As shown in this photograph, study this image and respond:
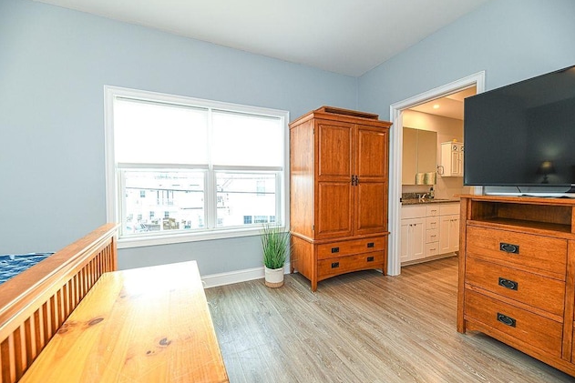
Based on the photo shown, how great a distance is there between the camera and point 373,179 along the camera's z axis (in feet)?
10.1

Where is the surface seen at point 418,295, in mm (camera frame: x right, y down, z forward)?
(1444, 1143, 2673)

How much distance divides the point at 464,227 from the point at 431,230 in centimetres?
205

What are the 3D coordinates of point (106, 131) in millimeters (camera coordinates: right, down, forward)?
(-1798, -596, 2416)

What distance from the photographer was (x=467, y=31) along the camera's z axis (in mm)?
2335

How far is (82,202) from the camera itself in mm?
2352

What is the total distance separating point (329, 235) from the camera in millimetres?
2819

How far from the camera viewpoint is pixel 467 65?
2.35 metres

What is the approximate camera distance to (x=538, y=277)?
5.06 feet

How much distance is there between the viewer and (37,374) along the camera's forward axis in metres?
0.71

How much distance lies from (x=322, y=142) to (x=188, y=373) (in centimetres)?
241

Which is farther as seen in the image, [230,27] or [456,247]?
[456,247]

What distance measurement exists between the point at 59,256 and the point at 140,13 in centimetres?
242

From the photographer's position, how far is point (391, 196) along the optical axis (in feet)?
10.7

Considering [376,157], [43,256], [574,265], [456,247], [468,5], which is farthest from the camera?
[456,247]

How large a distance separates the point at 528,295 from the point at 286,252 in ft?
7.69

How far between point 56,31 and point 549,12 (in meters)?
4.10

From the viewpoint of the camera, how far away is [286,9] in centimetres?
228

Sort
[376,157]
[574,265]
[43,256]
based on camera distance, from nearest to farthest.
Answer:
[574,265]
[43,256]
[376,157]

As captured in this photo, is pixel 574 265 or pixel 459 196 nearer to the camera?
pixel 574 265

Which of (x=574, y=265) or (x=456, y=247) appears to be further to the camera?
(x=456, y=247)

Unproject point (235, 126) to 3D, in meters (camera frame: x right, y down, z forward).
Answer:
(-0.65, -0.81, 3.04)

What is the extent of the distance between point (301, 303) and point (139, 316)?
5.82ft
